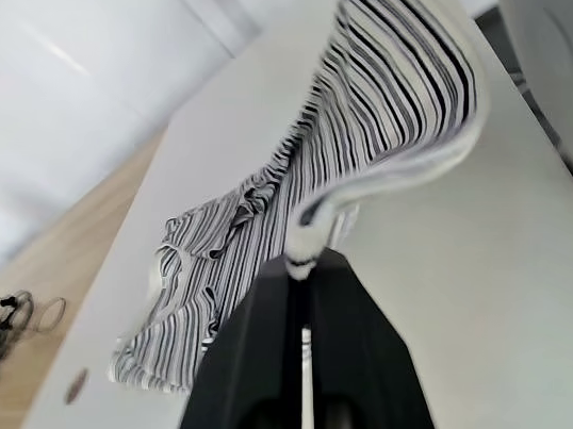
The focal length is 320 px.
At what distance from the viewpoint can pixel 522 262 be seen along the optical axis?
19.4cm

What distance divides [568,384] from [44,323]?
79.8 cm

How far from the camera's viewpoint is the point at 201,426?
1.84 inches

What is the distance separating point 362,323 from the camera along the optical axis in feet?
0.203

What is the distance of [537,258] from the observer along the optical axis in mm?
191

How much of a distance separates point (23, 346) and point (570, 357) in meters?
0.827

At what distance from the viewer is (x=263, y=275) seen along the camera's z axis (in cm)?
7.5

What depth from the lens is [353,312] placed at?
0.210 ft

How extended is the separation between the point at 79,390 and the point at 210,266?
0.855ft

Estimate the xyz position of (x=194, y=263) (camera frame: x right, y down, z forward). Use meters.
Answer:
(-0.103, 0.055, 0.356)

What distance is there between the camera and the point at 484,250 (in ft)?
0.690

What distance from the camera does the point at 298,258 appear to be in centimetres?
7.7

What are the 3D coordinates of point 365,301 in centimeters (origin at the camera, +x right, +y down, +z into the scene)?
(1.7, 1.8, 6.6)

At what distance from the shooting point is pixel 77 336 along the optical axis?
0.484 m

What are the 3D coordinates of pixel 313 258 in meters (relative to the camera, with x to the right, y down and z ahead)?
(0.007, 0.011, 0.078)
